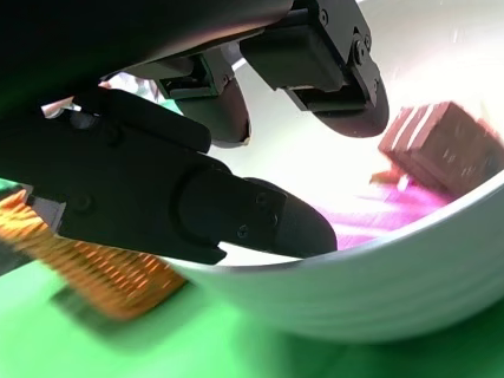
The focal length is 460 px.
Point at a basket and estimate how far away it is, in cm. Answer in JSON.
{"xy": [83, 260], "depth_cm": 25.5}
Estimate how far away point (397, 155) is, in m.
0.217
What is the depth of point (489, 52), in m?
0.241
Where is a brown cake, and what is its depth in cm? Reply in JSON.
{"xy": [444, 144], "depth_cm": 20.3}
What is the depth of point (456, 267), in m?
0.131
